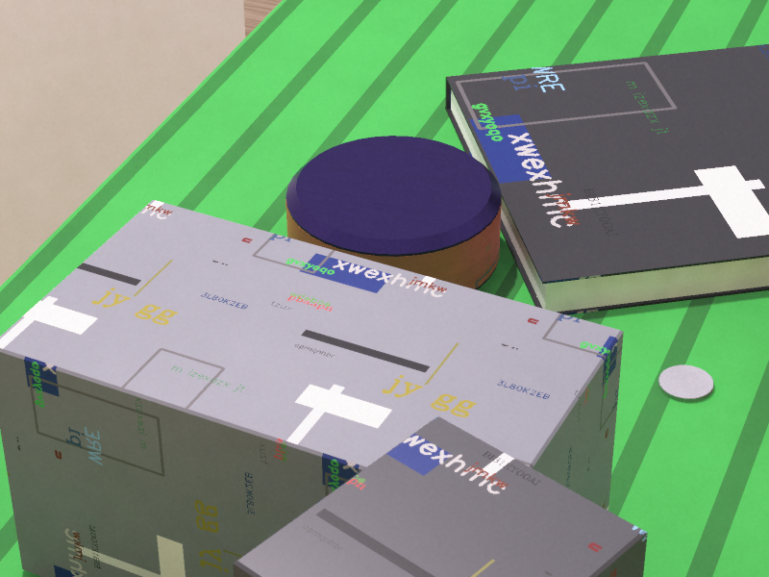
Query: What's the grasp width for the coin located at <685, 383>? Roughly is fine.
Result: 2 centimeters.
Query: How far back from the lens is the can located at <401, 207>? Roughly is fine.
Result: 72 centimeters.
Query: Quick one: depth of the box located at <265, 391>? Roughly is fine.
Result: 54 centimeters.
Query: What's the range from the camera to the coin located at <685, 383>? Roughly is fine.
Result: 69 centimeters.
